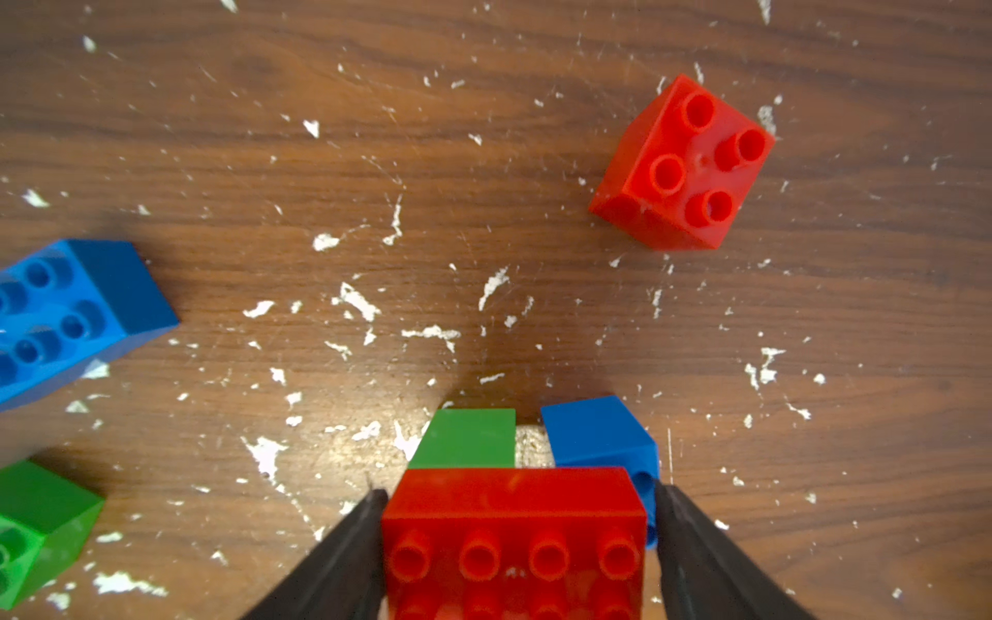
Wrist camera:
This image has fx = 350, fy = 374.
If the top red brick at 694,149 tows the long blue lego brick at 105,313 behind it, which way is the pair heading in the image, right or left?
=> right
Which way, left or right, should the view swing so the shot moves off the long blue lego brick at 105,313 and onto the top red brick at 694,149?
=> right
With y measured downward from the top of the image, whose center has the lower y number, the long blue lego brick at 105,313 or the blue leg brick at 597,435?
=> the long blue lego brick
